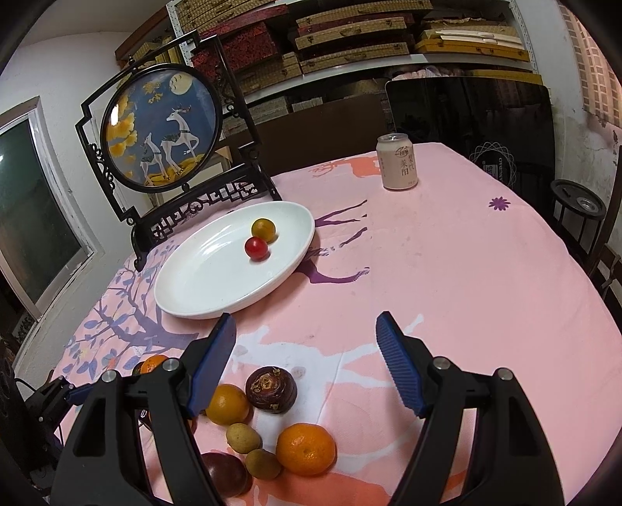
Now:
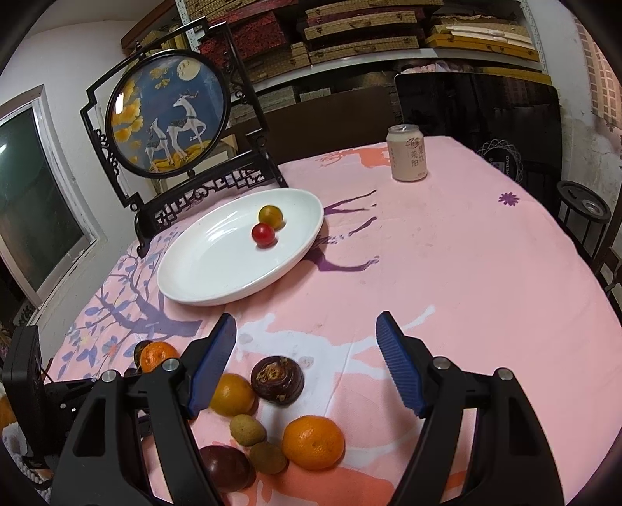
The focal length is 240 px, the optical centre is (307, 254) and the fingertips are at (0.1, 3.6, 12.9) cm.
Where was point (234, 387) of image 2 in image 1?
[230, 398]
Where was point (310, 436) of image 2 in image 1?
[301, 443]
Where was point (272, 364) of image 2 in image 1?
[266, 375]
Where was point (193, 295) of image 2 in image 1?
[189, 308]
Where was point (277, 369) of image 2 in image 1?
[270, 379]
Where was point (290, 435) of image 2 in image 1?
[283, 442]
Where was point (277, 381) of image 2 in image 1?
[270, 391]
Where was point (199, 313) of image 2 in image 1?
[195, 326]
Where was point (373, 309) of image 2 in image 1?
[365, 318]
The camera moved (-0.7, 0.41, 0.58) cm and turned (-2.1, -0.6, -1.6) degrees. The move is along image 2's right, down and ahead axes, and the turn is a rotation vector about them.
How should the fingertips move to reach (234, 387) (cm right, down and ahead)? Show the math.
In image 1: (230, 398)
Lens distortion: too large to triangulate
Estimated depth ≈ 14.8 cm
Right of the camera ≈ -5.2 cm
Down from the camera ≈ 9.7 cm
Offset = (right, down, depth) - fingertips = (-5.2, 9.7, 14.8) - (0.1, 3.6, 12.9) = (-5.3, 6.1, 1.9) cm
Would the fingertips close on that exact spot? no
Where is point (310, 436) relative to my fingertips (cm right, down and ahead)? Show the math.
In image 1: (301, 443)
Lens distortion: too large to triangulate
Estimated depth ≈ 11.0 cm
Right of the camera ≈ 0.2 cm
Down from the camera ≈ 10.7 cm
Offset = (right, down, depth) - fingertips = (0.2, 10.7, 11.0) - (0.1, 3.6, 12.9) = (0.1, 7.1, -1.9) cm
Would the fingertips close on that exact spot? no
